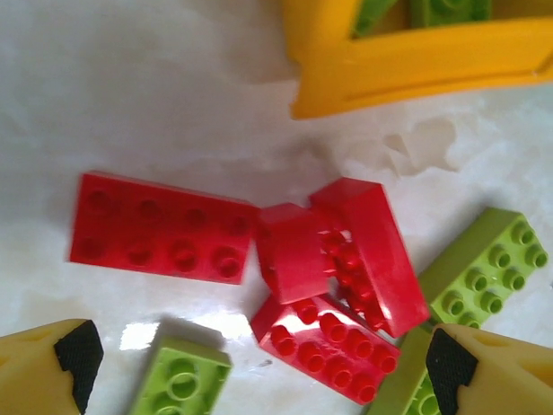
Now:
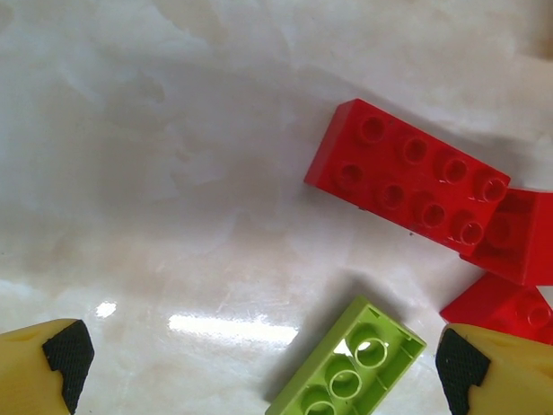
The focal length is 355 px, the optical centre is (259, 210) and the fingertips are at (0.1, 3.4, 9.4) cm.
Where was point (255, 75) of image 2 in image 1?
out of view
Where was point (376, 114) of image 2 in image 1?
[99, 186]
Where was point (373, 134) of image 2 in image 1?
[102, 205]
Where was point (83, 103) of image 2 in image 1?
out of view
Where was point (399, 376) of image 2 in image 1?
[215, 400]
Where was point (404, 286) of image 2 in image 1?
[212, 313]
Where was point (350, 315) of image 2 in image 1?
[153, 358]
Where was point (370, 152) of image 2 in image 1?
[107, 220]
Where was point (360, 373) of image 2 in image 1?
[180, 405]
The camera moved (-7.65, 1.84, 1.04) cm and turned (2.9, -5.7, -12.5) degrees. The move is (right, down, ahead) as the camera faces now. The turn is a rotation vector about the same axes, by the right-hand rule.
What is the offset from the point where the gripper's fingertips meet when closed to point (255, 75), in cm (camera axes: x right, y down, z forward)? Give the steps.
In image 1: out of view, so can't triangulate
Estimated depth ≈ 12.6 cm
Right of the camera = (x - centre x) * depth / focal length = (255 - 259) * 12.6 / 355 = -0.1 cm
Down from the camera = (y - centre y) * depth / focal length = (75 - 210) * 12.6 / 355 = -4.8 cm
Offset = (right, down, depth) - fingertips = (-0.1, -4.8, 12.6) - (0.1, 3.4, 9.4) = (-0.2, -8.2, 3.2) cm
Is that point where the fingertips would close? no
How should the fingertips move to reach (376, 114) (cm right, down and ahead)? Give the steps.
In image 1: (99, 186)
Lens distortion: small
With the camera's turn undone = (99, 186) rotated by (-2.9, 5.7, 12.5) degrees = (147, 176)
Disparity in x = 147 - 376 = -229 px
Pixels from centre = 147 - 259 = -112 px
Depth = (focal length * move right - pixels from centre * move ahead) / disparity = (355 * (-7.65) - (-112) * 1.04) / (-229) = (-2715.75 - (-116.48)) / (-229) = -2599.27 / (-229) = 11.4 cm
Right of the camera = (x - centre x) * depth / focal length = (376 - 259) * 11.4 / 355 = 3.8 cm
Down from the camera = (y - centre y) * depth / focal length = (114 - 210) * 11.4 / 355 = -3.1 cm
Offset = (right, down, depth) - fingertips = (3.8, -3.1, 11.4) - (0.1, 3.4, 9.4) = (3.7, -6.5, 2.0) cm
Is that point where the fingertips would close? no
